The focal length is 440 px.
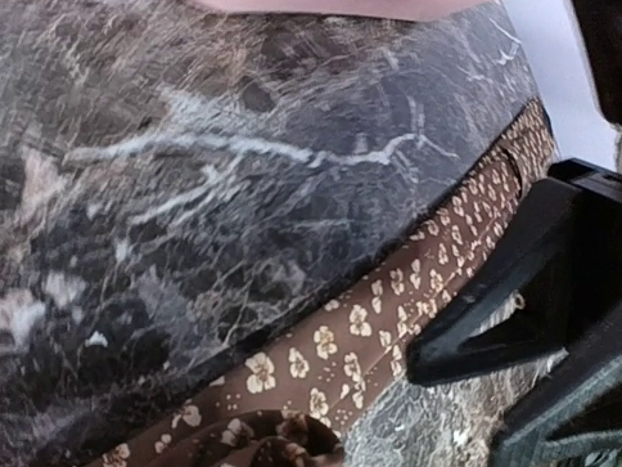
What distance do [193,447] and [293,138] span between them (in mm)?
115

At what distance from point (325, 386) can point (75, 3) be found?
151 millimetres

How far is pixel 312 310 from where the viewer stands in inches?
6.23

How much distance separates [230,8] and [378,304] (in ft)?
0.419

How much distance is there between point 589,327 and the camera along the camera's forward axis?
0.138 metres

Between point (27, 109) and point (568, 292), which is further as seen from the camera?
point (568, 292)

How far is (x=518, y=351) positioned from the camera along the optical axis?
0.134 meters

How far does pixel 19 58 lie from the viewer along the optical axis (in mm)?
98

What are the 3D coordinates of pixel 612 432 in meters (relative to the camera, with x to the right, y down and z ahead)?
(0.084, 0.054, 0.094)

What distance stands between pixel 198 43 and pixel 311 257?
8.8 centimetres

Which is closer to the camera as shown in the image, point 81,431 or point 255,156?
point 81,431

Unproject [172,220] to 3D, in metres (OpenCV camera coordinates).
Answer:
(-0.041, -0.004, 0.126)

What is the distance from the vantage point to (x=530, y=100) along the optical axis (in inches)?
18.14

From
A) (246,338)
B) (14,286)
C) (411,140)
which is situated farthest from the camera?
(411,140)

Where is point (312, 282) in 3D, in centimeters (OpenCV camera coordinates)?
(0.1, 1.8, 16.1)

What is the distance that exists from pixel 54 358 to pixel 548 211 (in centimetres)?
14.5

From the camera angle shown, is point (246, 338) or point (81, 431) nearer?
point (81, 431)

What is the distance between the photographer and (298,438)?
101 millimetres

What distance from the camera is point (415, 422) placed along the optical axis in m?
0.190

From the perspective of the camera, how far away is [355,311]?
16.3 cm

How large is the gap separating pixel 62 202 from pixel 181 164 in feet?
0.132

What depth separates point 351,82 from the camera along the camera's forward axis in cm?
20.4

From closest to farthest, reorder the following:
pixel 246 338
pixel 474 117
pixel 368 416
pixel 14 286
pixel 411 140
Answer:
pixel 14 286 → pixel 246 338 → pixel 368 416 → pixel 411 140 → pixel 474 117
